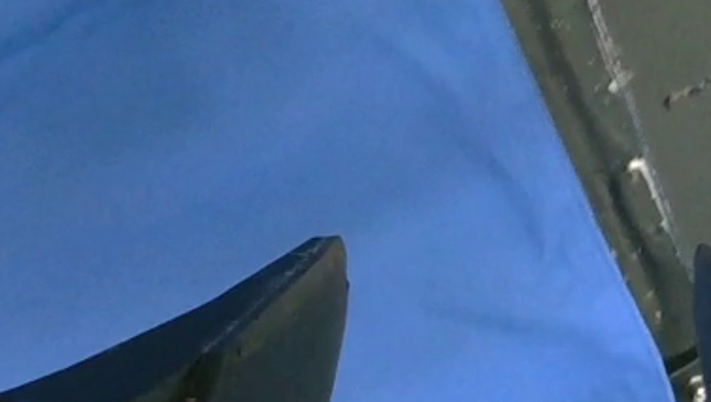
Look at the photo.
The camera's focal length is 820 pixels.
Query: Tell me the distance from the viewpoint to point (55, 142). Reply in plain English.
Result: 19.1 centimetres.
Query: Tell me the distance from the viewpoint to point (82, 236). Reply in plain English.
Result: 20.8 centimetres.
Query: Tell me the distance from the viewpoint to point (334, 351). Reply in plain English.
Result: 14.8 centimetres.
